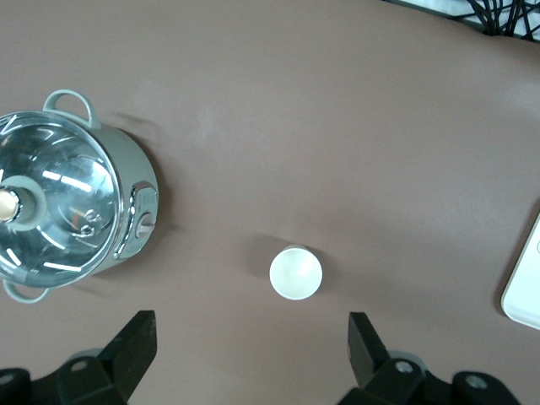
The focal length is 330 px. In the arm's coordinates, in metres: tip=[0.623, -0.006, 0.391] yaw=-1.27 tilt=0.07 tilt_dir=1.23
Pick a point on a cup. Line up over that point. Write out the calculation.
Cup: at (295, 269)
Spot straight below the gripper: (279, 230)
Offset right in the image ≈ 0.026 m
Offset up in the image ≈ -0.048 m
Image right, in the arm's axes = (cos(yaw), sin(yaw)) = (cos(-1.27), sin(-1.27)) = (0.296, -0.955)
Image up, in the arm's axes = (-sin(yaw), cos(yaw)) = (0.955, 0.296)
Move = offset right * image right + offset up * image up = 0.026 * (0.296, -0.955) + (-0.048) * (0.955, 0.296) = (-0.038, -0.039) m
Goal = tip + move = (0.623, -0.006) + (-0.038, -0.039) = (0.585, -0.045) m
Distance to move = sqrt((-0.038)^2 + (-0.039)^2) = 0.054 m
Already lined up (within 0.02 m)? 0.054 >= 0.02, so no
